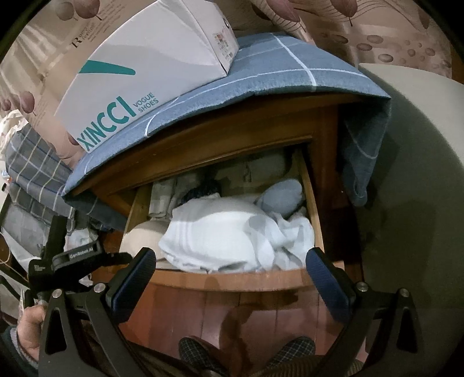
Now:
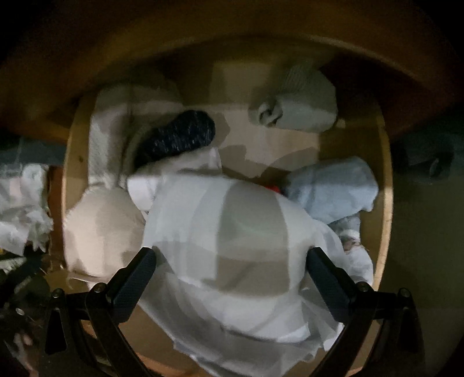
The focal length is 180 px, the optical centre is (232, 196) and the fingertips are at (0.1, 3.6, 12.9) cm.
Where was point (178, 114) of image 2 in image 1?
[201, 183]
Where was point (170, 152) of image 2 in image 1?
[195, 197]
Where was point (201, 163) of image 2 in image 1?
[209, 198]
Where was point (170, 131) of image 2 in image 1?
[196, 189]
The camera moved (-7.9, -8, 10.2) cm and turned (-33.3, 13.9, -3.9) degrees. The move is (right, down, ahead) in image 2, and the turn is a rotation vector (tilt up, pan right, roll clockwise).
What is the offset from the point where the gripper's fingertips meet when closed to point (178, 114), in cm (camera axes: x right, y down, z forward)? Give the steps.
Same point in image 1: (201, 183)
Lens distortion: too large to triangulate
Depth by eye ≈ 17.7 cm
Right of the camera ≈ -6.0 cm
Down from the camera ≈ -9.1 cm
From the fingertips = (right, down, depth) - fingertips = (-6.0, -9.1, 17.7) - (0.1, 3.6, 12.9) = (-6.1, -12.7, 4.8) cm
Between the fingers? no
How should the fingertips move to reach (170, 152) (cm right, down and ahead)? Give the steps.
Same point in image 1: (195, 197)
Lens distortion: too large to triangulate
Depth by eye ≈ 16.0 cm
Right of the camera ≈ -5.9 cm
Down from the camera ≈ -4.2 cm
From the fingertips = (right, down, depth) - fingertips = (-5.9, -4.2, 16.0) - (0.1, 3.6, 12.9) = (-6.0, -7.8, 3.1) cm
Between the fingers? no
